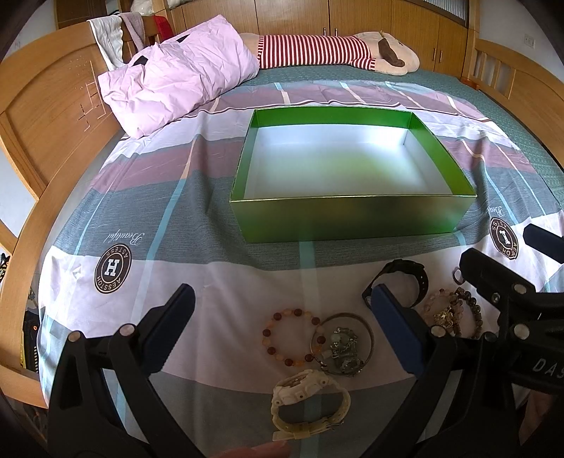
the spot at pixel (273,354) camera distance:
17.3 centimeters
camera range to the spot at pixel (304,41):
70.9 centimeters
measured distance the spot at pixel (341,119) to the spot at pixel (280,149):
11.6 centimeters
distance camera to the spot at pixel (341,119):
32.0 centimeters
the spot at pixel (324,163) depth estimate:
32.6 centimeters
camera range to the spot at pixel (200,335):
18.6 centimeters
farther from lens, the spot at pixel (410,62) or the spot at pixel (280,149):
The spot at pixel (410,62)
